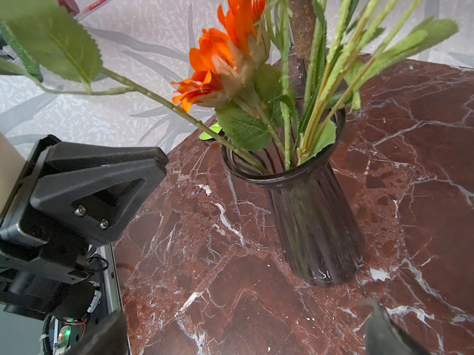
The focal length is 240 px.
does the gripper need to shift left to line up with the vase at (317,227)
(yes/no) No.
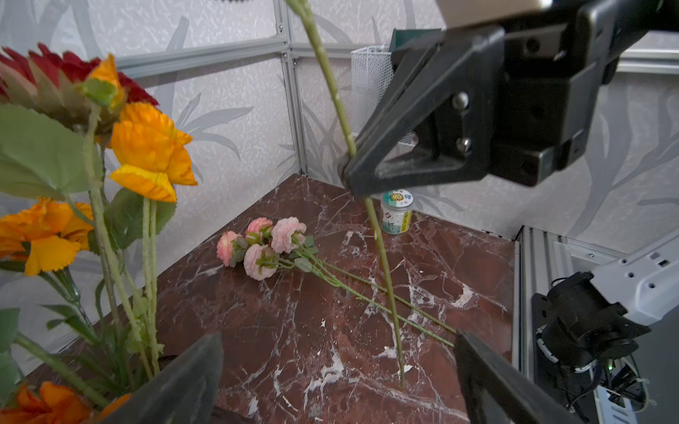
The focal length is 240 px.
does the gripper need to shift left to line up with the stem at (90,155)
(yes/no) Yes.
